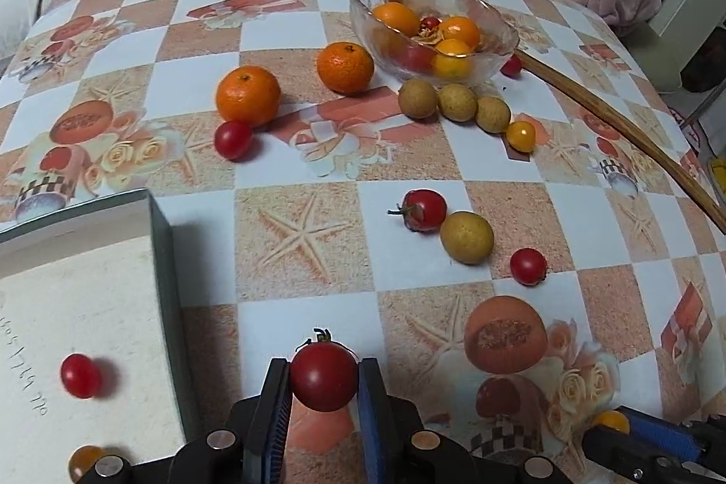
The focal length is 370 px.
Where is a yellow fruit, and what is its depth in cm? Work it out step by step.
Position in the image: (466, 233)
Endpoints: (455, 260), (478, 214)
Span in pixels = sqrt((478 - 455)**2 + (260 - 214)**2) = 51 px
Actual span ~ 2.5 cm
Distance = focal length * actual span / span in pixels = 370 * 2.5 / 51 = 18.1 cm
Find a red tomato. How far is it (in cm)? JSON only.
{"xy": [232, 138], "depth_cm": 18.4}
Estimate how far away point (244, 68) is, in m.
0.185
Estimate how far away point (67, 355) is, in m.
0.147
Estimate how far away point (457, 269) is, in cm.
18.3
